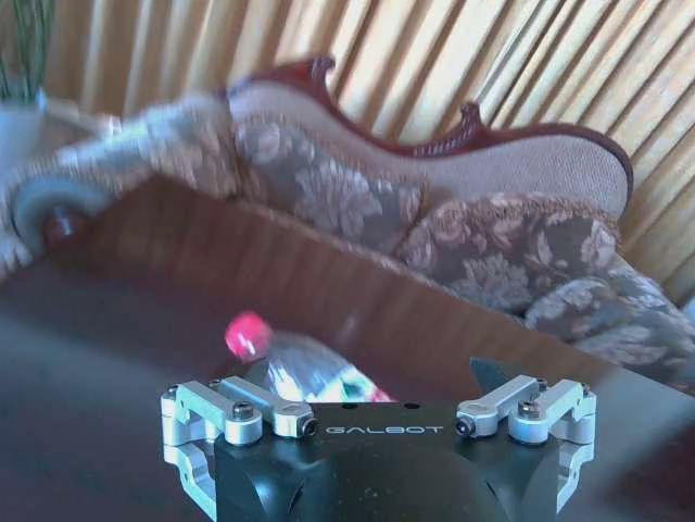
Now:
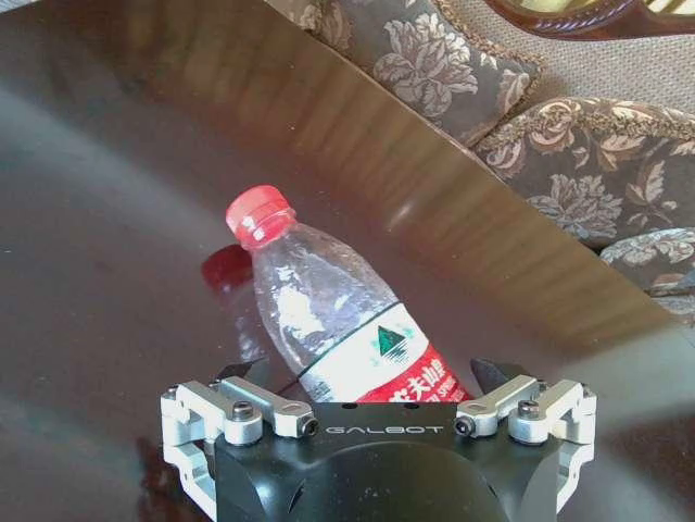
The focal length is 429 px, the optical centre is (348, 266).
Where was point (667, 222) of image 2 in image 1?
[565, 277]
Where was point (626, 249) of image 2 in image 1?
[542, 308]
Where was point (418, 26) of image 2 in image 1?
[322, 172]
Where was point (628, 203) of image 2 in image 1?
[530, 270]
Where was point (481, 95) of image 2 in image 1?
[386, 213]
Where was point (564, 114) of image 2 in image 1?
[456, 214]
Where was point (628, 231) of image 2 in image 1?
[539, 292]
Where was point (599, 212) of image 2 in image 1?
[512, 283]
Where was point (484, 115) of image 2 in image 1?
[394, 228]
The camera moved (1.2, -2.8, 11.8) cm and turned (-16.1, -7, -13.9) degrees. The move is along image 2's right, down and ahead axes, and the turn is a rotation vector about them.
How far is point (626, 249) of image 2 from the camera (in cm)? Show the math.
Same point in image 1: (542, 308)
Lens distortion: small
Corrected for the turn = (542, 308) rotated by (16.1, 7, 13.9) degrees = (606, 242)
Shift in x = 606 - 626 = -20 px
Pixels from centre = 606 - 348 = 258 px
Depth = (focal length * move right - pixels from centre * move ahead) / shift = (429 * 1.2 - 258 * 11.8) / (-20) = (514.8 - 3044.4) / (-20) = -2529.6 / (-20) = 126.5 cm
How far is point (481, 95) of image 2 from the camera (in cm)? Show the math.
Same point in image 1: (386, 213)
Lens distortion: small
Corrected for the turn = (386, 213) rotated by (16.1, 7, 13.9) degrees = (473, 100)
Shift in x = 473 - 481 = -8 px, too small to triangulate
Depth: about 125.3 cm
